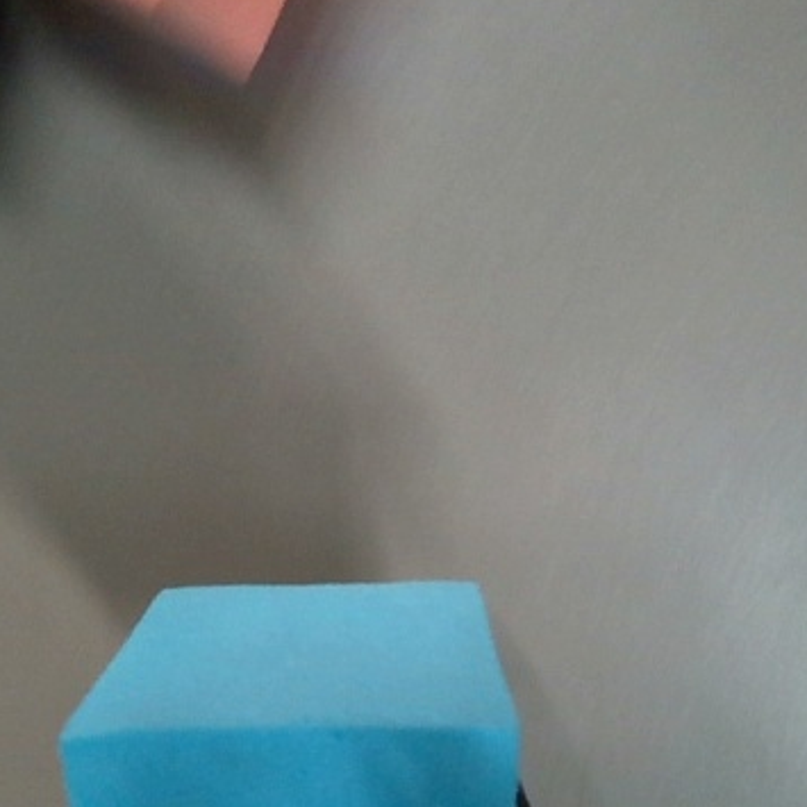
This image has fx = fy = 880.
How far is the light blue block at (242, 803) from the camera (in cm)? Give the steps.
Actual size ≈ 6.0 cm
Opposite edges: (71, 803), (512, 803)
Apparent size = 512 - 71 = 441 px
Distance from the camera = focal length × actual size / apparent size = 880 × 6.0 / 441 = 12.0 cm
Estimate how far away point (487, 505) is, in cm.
22.0
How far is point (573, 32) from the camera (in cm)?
19.3
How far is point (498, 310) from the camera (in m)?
0.208
